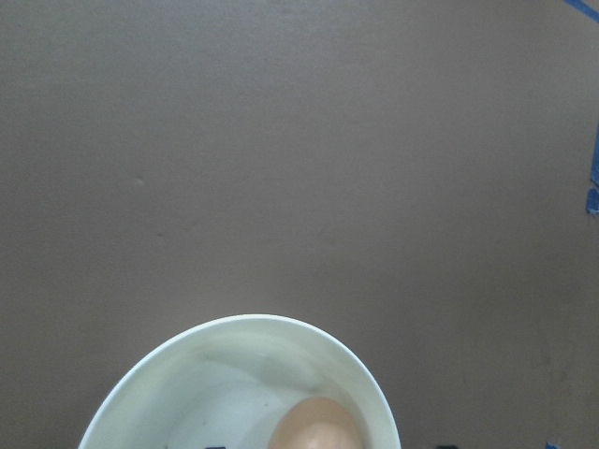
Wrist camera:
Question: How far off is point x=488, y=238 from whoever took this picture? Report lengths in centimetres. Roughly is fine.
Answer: 26 cm.

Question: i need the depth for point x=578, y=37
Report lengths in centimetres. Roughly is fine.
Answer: 32 cm.

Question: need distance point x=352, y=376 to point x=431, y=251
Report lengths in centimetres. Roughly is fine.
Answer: 10 cm.

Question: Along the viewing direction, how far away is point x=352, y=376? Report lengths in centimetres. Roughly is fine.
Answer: 19 cm.

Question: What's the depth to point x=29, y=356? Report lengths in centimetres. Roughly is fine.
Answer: 19 cm.

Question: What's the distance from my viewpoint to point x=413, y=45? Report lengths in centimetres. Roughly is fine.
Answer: 28 cm.

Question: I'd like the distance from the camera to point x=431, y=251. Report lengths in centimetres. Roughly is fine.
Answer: 25 cm.

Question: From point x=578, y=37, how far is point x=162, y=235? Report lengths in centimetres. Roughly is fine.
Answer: 33 cm.

